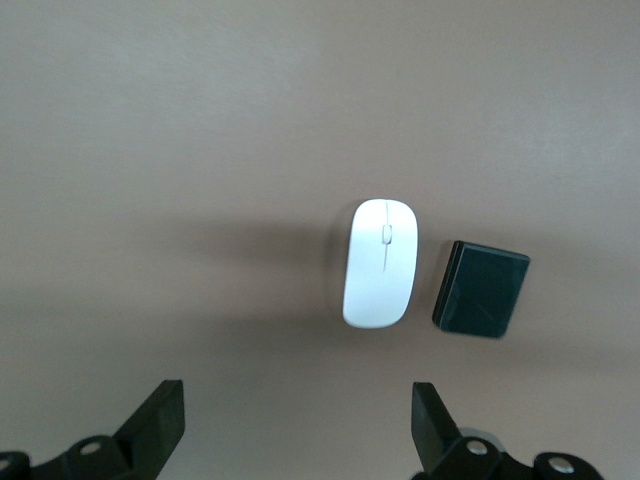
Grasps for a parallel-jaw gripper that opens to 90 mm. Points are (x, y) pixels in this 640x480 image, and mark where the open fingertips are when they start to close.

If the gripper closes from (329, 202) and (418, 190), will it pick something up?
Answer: No

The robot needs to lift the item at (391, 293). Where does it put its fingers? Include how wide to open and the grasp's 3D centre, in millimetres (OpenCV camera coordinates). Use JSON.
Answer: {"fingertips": [[331, 264], [418, 264]], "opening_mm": 79, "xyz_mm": [46, 18, 336]}

